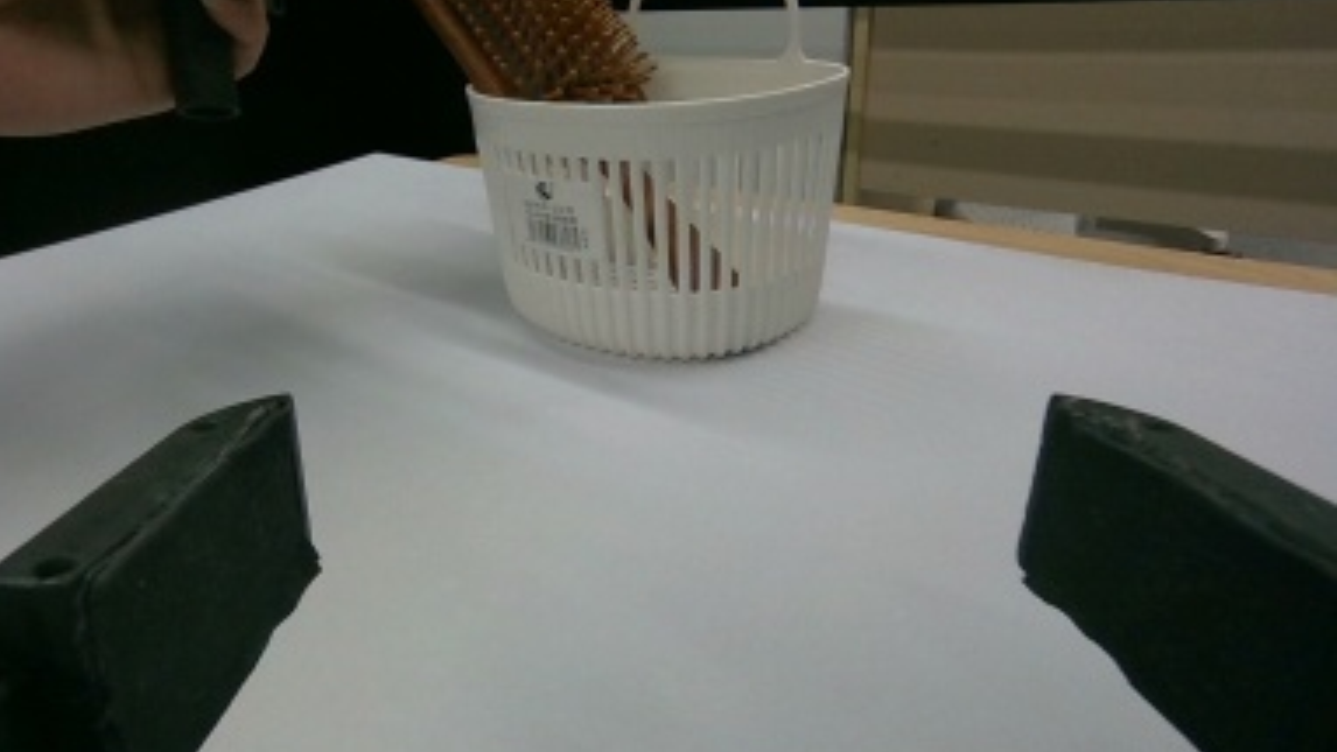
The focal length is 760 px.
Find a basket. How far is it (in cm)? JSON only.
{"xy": [659, 197], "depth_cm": 27.0}
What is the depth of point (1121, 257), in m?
0.407
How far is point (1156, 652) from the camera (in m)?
0.077
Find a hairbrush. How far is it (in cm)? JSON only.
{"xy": [537, 33], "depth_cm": 32.8}
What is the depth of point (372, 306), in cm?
38.5
